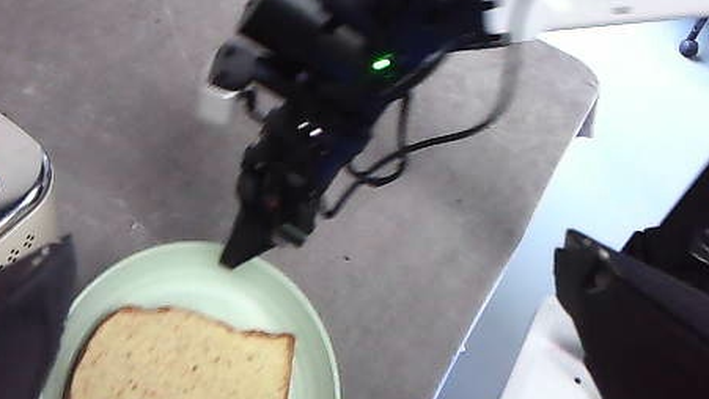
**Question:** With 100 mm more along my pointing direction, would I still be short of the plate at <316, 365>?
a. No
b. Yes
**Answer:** b

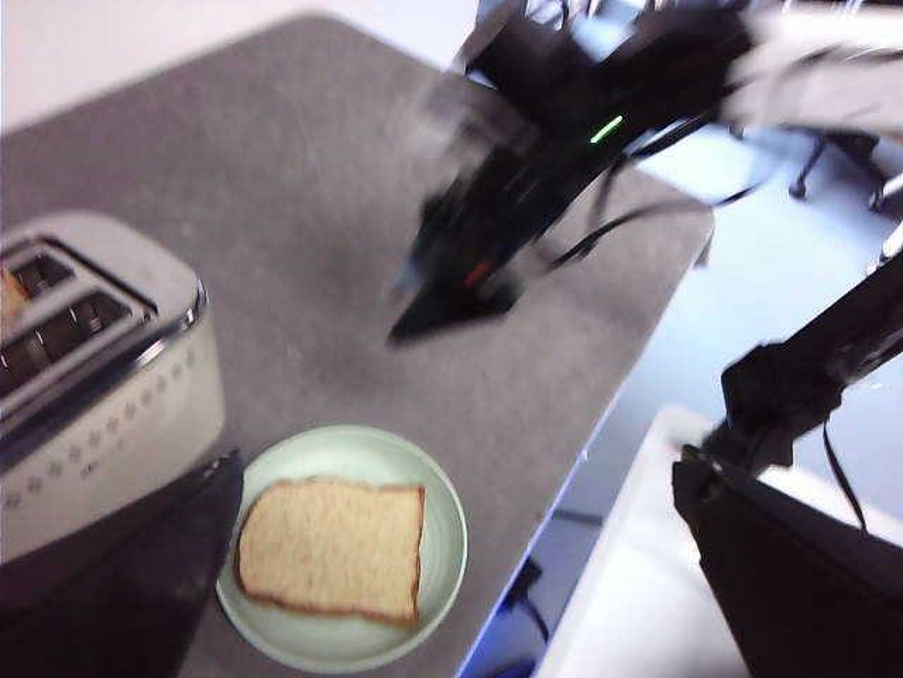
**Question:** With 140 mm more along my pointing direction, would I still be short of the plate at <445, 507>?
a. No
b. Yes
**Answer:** b

